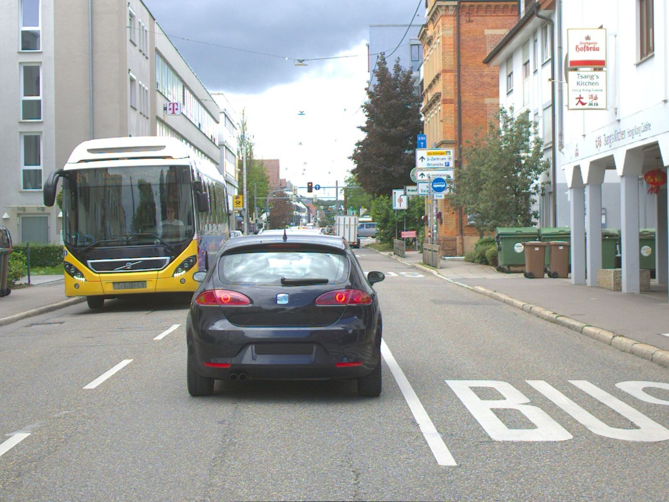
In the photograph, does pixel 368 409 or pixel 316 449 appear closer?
pixel 316 449

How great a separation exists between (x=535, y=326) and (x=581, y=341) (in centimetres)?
280

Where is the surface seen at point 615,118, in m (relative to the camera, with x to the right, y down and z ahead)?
(6.20, -2.90, 31.62)

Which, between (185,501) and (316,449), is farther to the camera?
(316,449)

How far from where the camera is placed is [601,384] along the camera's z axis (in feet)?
46.5

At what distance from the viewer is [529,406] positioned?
1240 centimetres

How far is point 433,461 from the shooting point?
9.51 metres

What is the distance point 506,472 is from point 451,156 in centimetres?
5610

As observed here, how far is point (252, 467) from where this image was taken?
9080mm

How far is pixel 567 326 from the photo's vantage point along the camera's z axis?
73.0 ft

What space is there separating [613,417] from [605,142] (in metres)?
21.9

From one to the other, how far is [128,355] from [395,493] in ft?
31.9

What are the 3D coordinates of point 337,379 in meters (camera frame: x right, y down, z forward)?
(0.02, 1.06, 11.91)

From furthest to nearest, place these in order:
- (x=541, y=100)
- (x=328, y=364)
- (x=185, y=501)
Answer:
(x=541, y=100), (x=328, y=364), (x=185, y=501)

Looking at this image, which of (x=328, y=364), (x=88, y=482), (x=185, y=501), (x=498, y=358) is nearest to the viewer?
(x=185, y=501)

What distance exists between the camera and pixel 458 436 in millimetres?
10619

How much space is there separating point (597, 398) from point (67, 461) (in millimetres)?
5429

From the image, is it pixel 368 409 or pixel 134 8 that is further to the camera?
pixel 134 8

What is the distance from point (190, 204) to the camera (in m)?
29.1

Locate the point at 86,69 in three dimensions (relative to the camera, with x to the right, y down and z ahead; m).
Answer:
(-9.89, -7.19, 57.01)

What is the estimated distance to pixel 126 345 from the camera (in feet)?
62.2

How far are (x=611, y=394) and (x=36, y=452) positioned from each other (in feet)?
18.6

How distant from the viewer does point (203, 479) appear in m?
8.76
